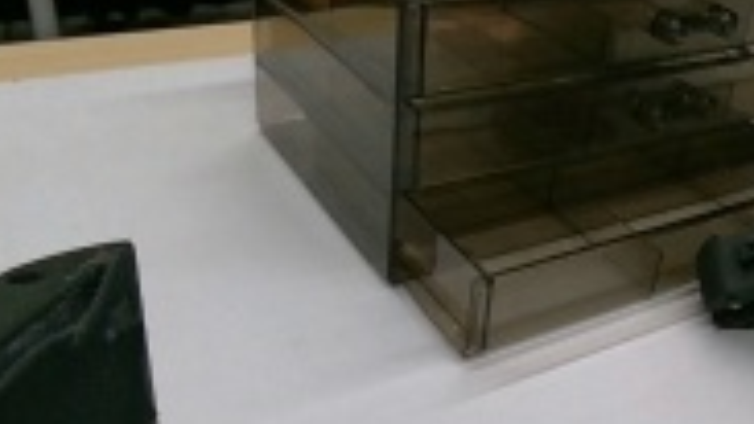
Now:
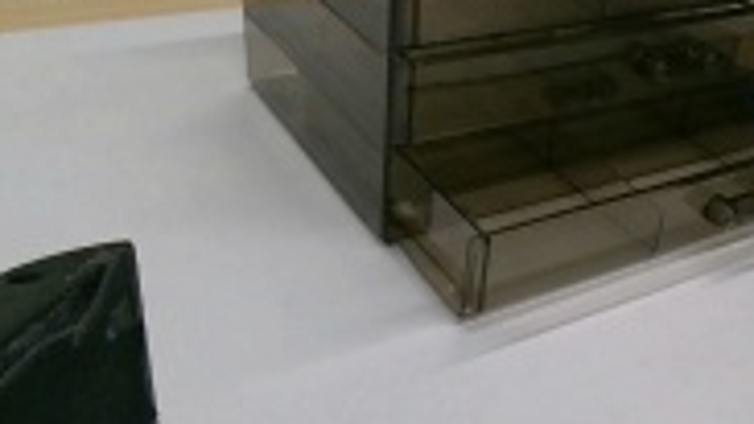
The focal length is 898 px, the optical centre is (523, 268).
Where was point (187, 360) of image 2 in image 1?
[199, 398]
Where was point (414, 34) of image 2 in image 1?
[419, 84]
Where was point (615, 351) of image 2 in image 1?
[615, 389]
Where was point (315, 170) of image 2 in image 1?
[322, 213]
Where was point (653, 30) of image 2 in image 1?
[649, 77]
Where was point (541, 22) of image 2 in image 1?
[542, 71]
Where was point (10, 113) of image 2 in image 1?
[27, 157]
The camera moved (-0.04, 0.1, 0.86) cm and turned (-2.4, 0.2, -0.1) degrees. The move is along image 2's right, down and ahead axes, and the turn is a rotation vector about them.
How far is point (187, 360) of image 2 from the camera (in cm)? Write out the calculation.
In image 1: (199, 398)
Lens distortion: small
With the camera's turn undone = (199, 398) rotated by (2.4, -0.2, 0.1) degrees = (197, 359)
Shift in x = 197 - 187 = 10 px
Pixels from centre = 197 - 523 = -326 px
Depth = (focal length × move right - pixels from centre × move ahead) / shift = (898 × (-0.04) - (-326) × 0.86) / 10 = (-35.92 - (-280.36)) / 10 = 244.44 / 10 = 24.4 cm
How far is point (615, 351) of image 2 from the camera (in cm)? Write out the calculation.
In image 1: (615, 389)
Lens distortion: small
With the camera's turn undone = (615, 389) rotated by (2.4, -0.2, 0.1) degrees = (611, 351)
Shift in x = 611 - 615 = -4 px, too small to triangulate
Estimated depth ≈ 27.7 cm
